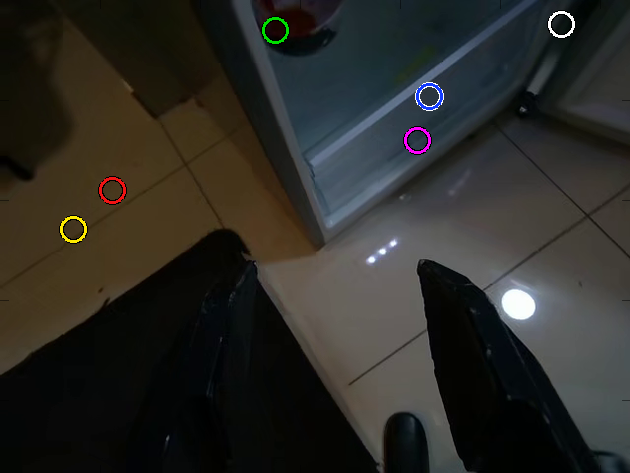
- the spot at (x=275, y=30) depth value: 51 centimeters.
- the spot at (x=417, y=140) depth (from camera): 70 centimeters.
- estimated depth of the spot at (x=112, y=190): 91 centimeters.
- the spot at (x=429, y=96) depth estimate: 57 centimeters.
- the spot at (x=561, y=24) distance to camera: 62 centimeters.
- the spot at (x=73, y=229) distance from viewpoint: 90 centimeters.
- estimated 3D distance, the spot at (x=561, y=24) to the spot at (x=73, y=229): 102 centimeters.
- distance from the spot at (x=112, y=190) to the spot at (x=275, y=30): 59 centimeters.
